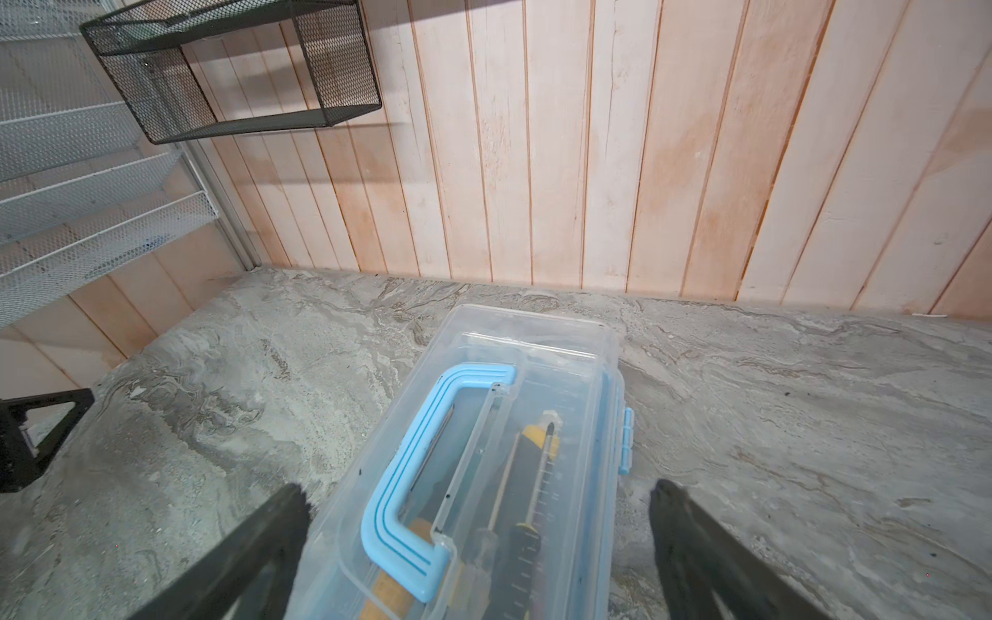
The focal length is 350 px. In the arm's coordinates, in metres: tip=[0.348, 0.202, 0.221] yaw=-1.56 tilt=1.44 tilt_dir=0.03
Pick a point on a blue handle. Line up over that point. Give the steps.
Blue handle: pixel (415, 560)
Going straight down, the gripper lands: below the picture
Gap right in the picture ~ -0.039 m
Gap up in the picture ~ 0.021 m
Picture right, in the arm's axes = (cos(yaw), sin(yaw)) = (cos(-1.56), sin(-1.56)) = (0.011, -1.000)
Picture up, in the arm's axes = (-sin(yaw), cos(yaw)) = (1.000, 0.011)
Move = gap right * picture right + gap up * picture up = -0.039 * (0.011, -1.000) + 0.021 * (1.000, 0.011) = (0.021, 0.039) m
New position = tip + move = (0.348, 0.202) + (0.021, 0.039) = (0.369, 0.241) m
Distance to move = sqrt(0.021**2 + 0.039**2) = 0.044 m
Lined up to begin with (within 0.02 m)? 0.044 >= 0.02, so no
